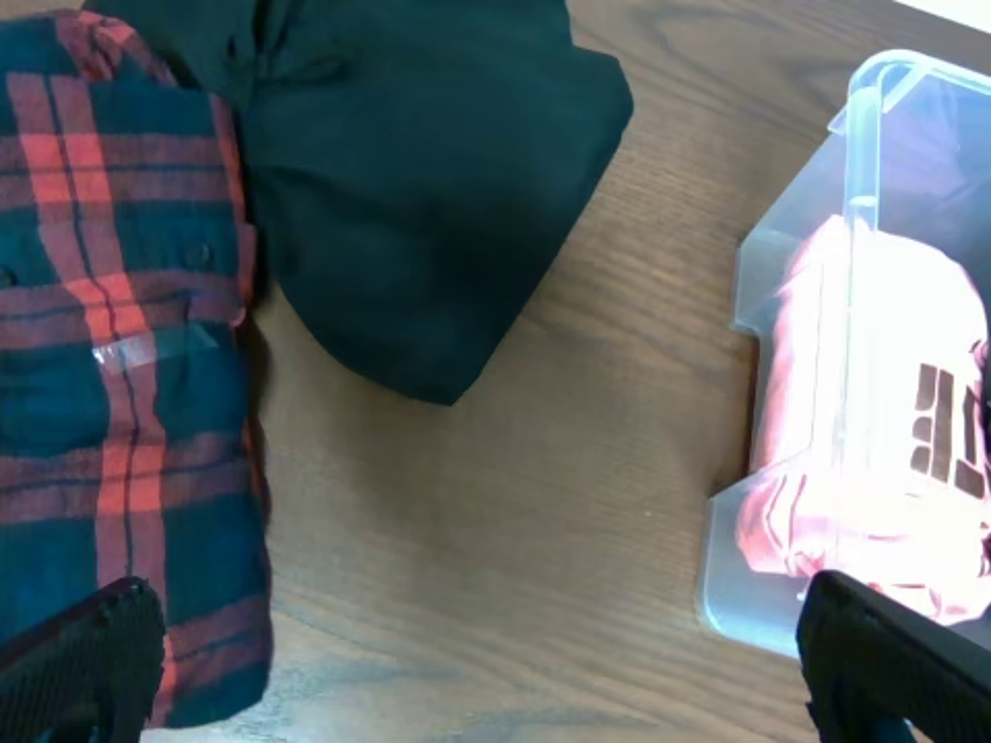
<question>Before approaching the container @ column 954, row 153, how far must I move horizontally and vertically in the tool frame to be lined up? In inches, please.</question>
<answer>Right: 9.2 in and up: 1.1 in.</answer>
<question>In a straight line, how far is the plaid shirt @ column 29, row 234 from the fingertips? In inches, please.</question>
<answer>Roughly 10.3 in.</answer>
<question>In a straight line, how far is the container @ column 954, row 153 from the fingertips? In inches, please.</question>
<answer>Roughly 13.9 in.</answer>
